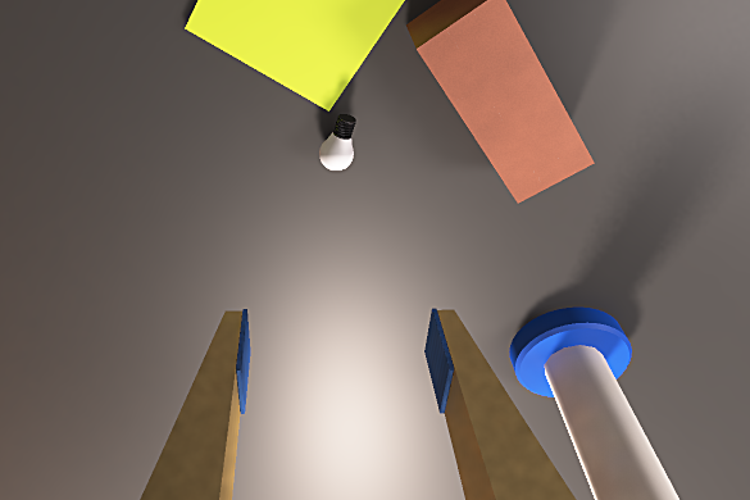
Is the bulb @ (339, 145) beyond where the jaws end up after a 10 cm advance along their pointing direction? Yep.
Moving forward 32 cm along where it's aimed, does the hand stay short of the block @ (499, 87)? Nope.
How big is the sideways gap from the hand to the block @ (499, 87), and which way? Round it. Right: 10 cm.
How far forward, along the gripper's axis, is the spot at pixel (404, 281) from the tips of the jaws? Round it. 23 cm.
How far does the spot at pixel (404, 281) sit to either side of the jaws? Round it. Right: 7 cm.
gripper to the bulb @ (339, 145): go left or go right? Right.
